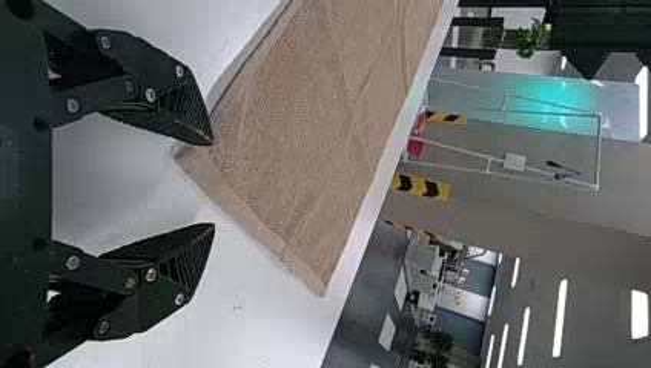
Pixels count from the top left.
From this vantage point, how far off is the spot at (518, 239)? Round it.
2.4 m
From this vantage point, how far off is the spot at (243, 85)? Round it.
0.2 m
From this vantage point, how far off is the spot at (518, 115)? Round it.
2.5 m
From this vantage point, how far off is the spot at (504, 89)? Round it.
2.7 m
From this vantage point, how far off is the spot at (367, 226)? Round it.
0.6 m
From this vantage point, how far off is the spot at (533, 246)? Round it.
2.4 m
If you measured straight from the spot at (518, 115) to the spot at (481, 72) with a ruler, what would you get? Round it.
0.6 m
